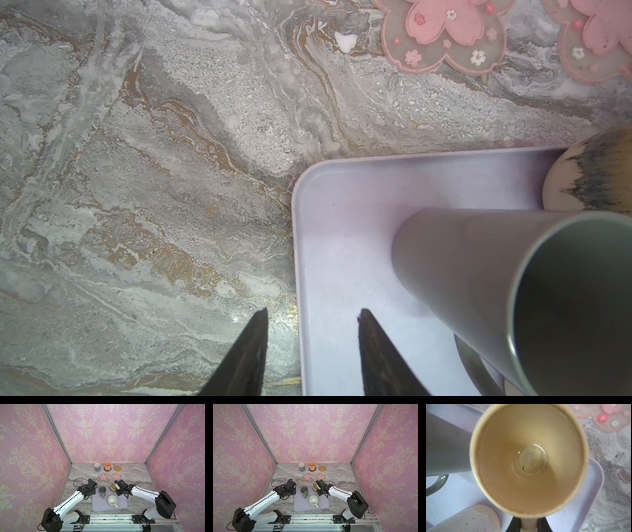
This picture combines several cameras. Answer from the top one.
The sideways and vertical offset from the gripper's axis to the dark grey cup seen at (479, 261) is 79 millimetres to the right and 15 millimetres up.
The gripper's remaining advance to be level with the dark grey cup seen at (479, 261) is 17 millimetres.
